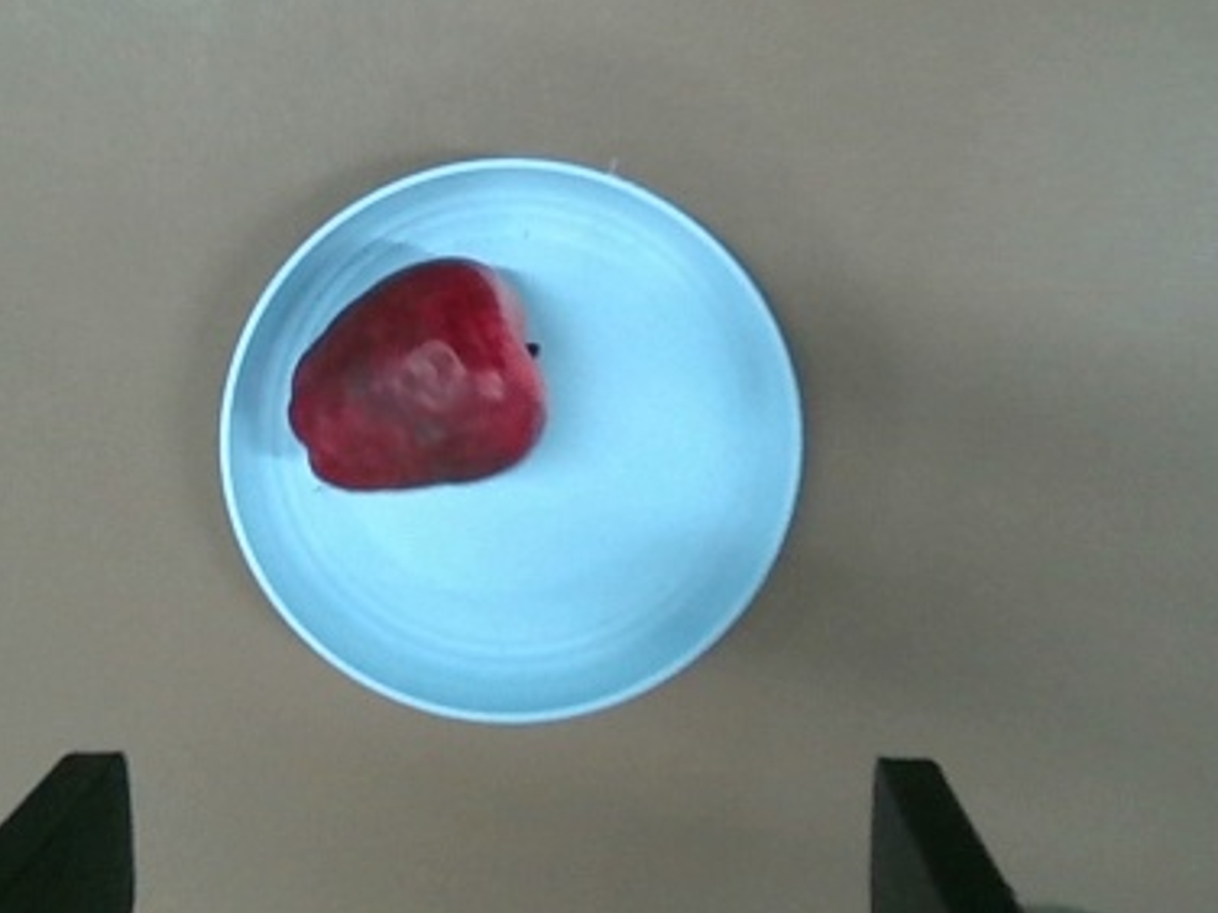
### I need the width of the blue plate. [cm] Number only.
20.0

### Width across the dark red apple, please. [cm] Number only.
7.8

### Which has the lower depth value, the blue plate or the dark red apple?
dark red apple

